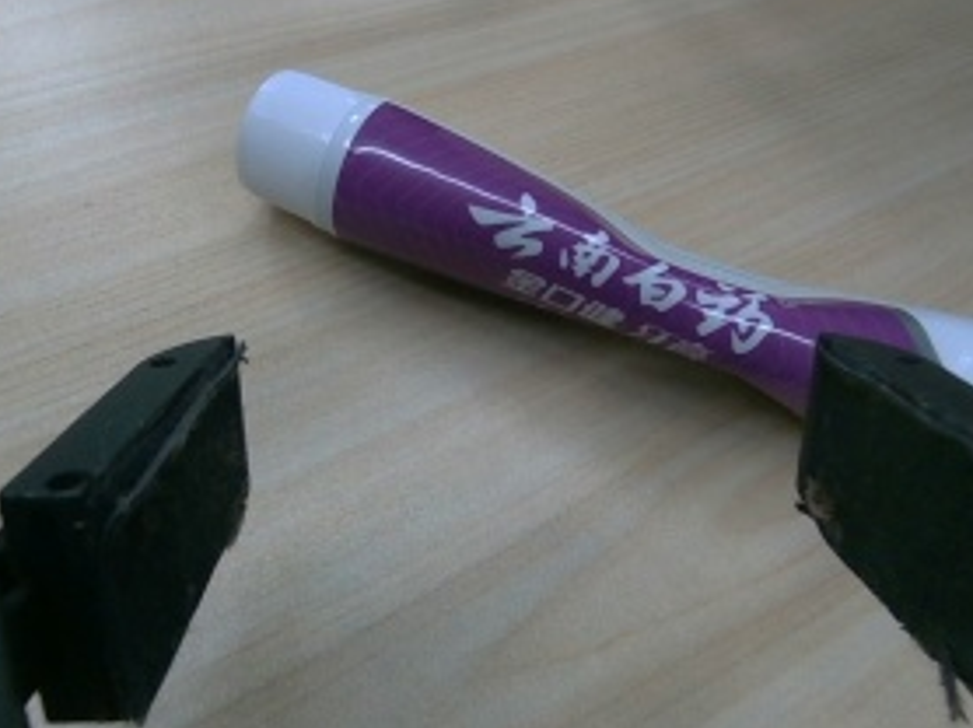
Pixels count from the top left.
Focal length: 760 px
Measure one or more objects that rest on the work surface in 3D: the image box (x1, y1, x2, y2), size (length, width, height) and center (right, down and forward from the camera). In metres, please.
- white cylindrical object: [238, 70, 382, 231]; [0.022, 0.019, 0.029]; [-0.036, -0.037, 0.145] m

